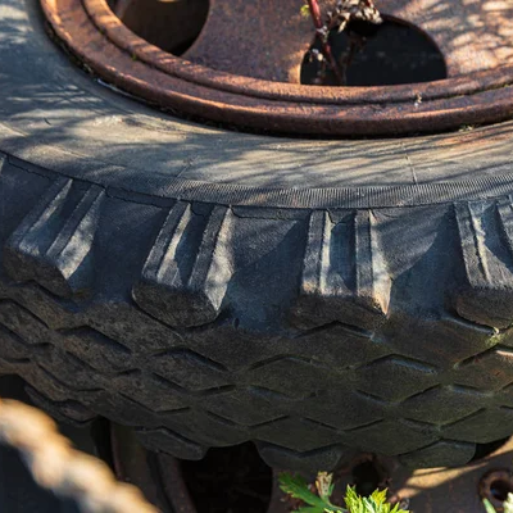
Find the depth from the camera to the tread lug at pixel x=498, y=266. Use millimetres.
879
